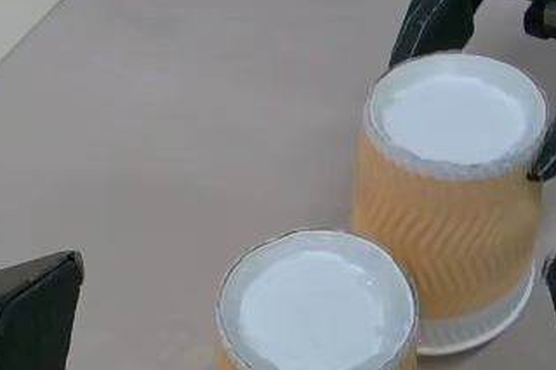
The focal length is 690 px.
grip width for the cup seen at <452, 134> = 57 millimeters
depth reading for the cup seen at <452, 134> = 205 millimeters
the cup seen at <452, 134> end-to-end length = 104 millimeters
